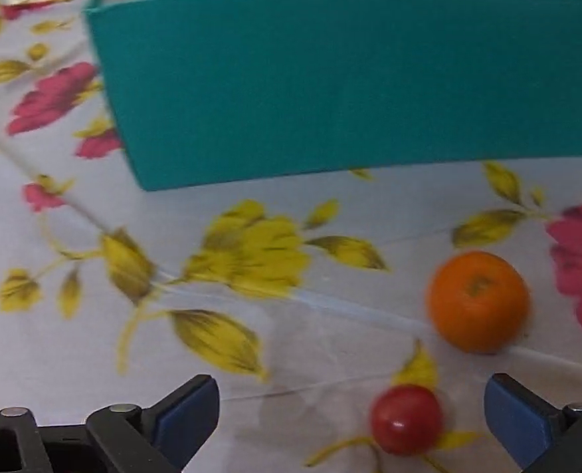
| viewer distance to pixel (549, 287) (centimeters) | 20.9 |
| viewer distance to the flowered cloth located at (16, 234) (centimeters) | 24.2 |
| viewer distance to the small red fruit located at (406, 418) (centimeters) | 16.0 |
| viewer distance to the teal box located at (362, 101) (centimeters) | 22.5 |
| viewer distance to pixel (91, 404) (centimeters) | 18.9 |
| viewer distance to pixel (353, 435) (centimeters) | 17.6 |
